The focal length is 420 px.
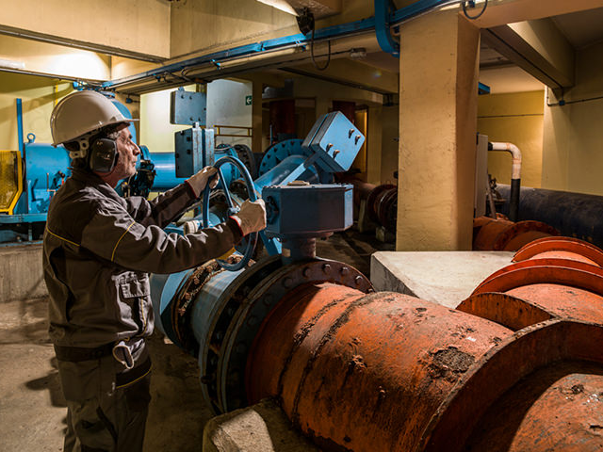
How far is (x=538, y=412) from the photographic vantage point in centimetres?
70

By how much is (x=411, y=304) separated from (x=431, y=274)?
158 cm

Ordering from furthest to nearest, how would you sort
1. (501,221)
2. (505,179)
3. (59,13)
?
(505,179) > (59,13) > (501,221)

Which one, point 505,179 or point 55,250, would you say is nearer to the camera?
point 55,250

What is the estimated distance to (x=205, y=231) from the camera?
4.63ft

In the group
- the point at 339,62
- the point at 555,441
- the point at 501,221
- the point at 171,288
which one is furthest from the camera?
the point at 339,62

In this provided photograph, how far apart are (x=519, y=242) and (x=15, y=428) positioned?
3.65 meters

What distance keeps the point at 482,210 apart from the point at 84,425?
3782 millimetres

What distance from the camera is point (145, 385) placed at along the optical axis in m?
1.58

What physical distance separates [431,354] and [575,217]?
4.50 meters

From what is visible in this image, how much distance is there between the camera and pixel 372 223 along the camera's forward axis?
805cm

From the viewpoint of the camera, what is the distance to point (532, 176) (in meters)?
10.7

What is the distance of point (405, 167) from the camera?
3592 millimetres

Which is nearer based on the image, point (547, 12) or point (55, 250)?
point (55, 250)

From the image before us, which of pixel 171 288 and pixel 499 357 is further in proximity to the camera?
pixel 171 288

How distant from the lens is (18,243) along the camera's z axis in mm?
4760

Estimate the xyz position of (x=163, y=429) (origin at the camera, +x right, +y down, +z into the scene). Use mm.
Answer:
(-738, 1092, 2255)

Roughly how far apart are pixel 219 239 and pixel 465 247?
279 centimetres

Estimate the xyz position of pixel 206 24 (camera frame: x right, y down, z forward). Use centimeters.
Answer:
(-132, -280, 587)

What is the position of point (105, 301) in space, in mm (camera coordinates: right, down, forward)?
(-646, 251, 1392)

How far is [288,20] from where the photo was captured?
4.93m

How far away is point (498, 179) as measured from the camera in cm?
1093

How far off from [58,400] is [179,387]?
695 mm
